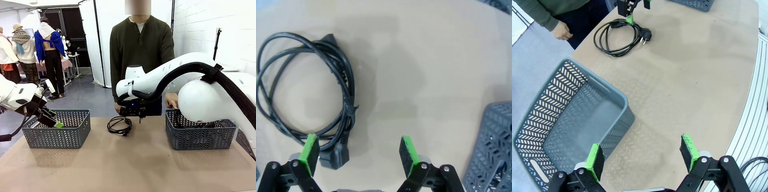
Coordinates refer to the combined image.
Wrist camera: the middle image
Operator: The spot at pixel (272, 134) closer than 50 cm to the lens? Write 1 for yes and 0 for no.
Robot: 1
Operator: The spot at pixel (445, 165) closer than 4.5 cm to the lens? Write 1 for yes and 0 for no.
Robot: 0
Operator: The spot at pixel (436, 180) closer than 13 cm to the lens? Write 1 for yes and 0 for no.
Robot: 1
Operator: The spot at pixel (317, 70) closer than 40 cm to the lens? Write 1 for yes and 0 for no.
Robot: 1
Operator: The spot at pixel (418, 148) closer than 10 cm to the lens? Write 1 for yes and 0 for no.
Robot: 0
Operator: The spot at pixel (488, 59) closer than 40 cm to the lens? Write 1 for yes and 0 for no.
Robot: 1
